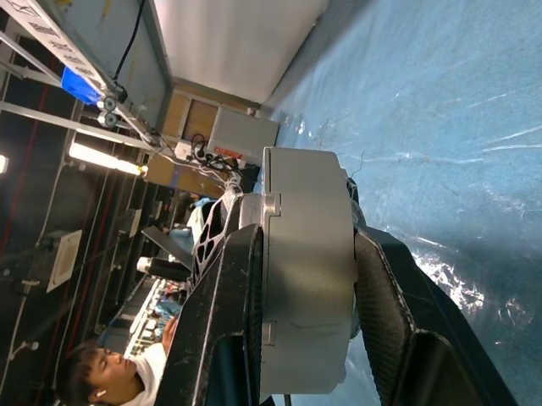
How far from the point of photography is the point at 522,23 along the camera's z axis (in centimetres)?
19.1

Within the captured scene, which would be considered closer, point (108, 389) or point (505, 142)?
point (505, 142)

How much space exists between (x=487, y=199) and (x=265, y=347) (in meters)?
0.153

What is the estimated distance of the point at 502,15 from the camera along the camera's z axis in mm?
209

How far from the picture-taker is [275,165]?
0.111 m

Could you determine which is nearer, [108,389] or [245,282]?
[245,282]

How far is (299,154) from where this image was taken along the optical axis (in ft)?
0.387

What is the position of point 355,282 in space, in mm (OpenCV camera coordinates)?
(23, 21, 89)

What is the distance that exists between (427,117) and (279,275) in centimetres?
22.4

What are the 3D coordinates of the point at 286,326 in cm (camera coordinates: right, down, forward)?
(0.5, 3.4, 9.1)

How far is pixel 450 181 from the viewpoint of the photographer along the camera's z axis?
0.212 m

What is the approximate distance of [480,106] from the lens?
0.672ft

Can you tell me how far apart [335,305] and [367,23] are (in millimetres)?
475

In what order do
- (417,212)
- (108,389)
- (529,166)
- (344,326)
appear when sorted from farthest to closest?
(108,389) > (417,212) > (529,166) > (344,326)

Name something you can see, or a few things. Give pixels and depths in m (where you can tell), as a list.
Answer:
- lid (265, 279)
- person (92, 371): 0.977 m

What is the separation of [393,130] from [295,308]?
0.256 metres

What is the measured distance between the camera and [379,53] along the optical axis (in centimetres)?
38.5

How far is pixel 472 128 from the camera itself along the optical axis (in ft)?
0.678
